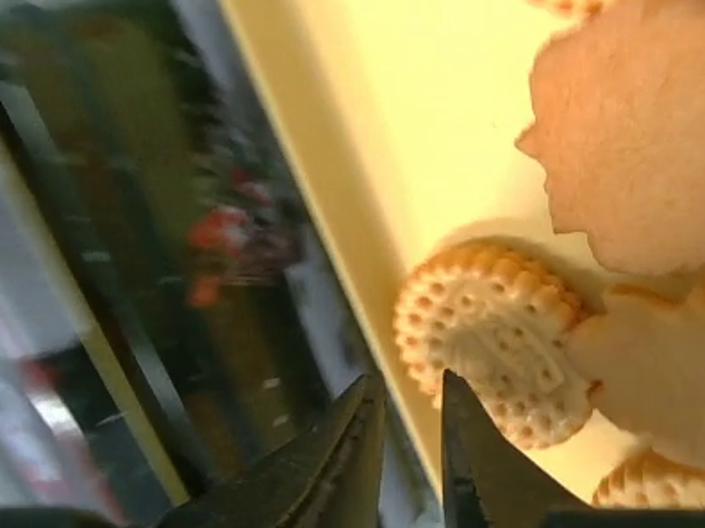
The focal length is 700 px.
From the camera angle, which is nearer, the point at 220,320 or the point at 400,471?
the point at 220,320

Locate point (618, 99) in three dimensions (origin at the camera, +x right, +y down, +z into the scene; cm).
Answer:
(3.8, -2.4, 9.9)

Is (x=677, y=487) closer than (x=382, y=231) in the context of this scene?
Yes

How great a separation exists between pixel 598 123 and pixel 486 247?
0.152 feet

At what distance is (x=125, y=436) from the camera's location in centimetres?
16.2

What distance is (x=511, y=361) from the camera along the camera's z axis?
0.140 meters

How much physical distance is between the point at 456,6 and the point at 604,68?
0.037m

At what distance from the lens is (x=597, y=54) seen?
0.326 feet

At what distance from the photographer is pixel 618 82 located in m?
0.098

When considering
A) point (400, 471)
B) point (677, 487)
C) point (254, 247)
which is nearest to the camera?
point (677, 487)

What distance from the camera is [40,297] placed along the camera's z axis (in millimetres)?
152

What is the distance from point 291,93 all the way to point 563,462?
4.05 inches

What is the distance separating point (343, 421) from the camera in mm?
114

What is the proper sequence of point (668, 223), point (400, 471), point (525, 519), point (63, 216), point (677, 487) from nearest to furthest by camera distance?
point (525, 519), point (668, 223), point (677, 487), point (63, 216), point (400, 471)

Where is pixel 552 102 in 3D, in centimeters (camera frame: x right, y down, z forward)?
(3.1, -2.5, 10.7)

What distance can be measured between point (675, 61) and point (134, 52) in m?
0.111

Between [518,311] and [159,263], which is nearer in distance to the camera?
[518,311]

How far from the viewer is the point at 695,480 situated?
123 millimetres

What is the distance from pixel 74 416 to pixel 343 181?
7.9 cm

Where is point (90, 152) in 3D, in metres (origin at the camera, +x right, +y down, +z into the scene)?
(-0.053, -0.022, 0.150)

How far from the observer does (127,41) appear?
0.509 ft

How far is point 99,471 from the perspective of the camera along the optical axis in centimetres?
16.5
